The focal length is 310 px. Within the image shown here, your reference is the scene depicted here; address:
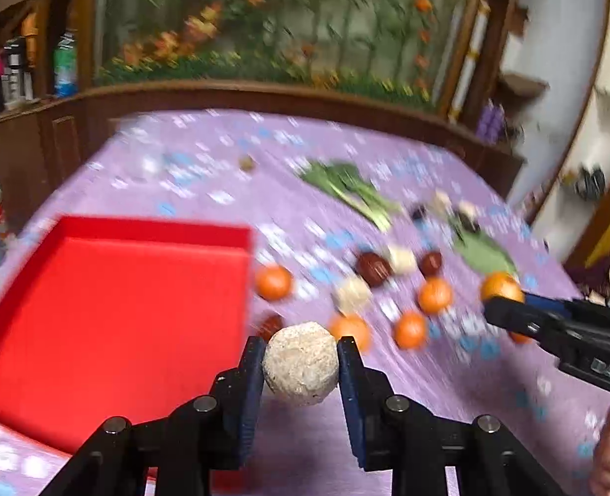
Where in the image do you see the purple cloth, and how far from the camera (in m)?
(323, 460), 0.164 m

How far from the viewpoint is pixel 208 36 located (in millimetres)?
1034

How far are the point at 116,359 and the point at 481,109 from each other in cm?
183.2

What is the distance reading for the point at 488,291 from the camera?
0.174 metres

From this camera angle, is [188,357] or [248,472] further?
[188,357]

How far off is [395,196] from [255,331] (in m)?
0.346

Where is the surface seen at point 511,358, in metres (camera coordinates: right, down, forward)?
(0.222, 0.114, 0.255)

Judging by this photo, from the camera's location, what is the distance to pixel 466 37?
1.096m

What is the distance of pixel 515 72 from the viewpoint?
51.34 inches

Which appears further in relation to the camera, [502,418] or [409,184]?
[409,184]

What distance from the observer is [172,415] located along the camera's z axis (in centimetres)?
6.7

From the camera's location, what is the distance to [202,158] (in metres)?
0.471

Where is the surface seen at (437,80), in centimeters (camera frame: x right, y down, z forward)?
(69.4, -88.9, 131.3)

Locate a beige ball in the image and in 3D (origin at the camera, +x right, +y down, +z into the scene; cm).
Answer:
[301,364], at (-0.1, 4.0, 10.0)

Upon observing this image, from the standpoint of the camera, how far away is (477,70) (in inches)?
51.44

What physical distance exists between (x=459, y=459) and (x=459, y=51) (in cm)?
169.9

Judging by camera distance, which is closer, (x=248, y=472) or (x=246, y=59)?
(x=248, y=472)

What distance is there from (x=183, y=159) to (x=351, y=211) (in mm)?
285

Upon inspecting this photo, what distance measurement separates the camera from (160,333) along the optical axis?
0.709 ft
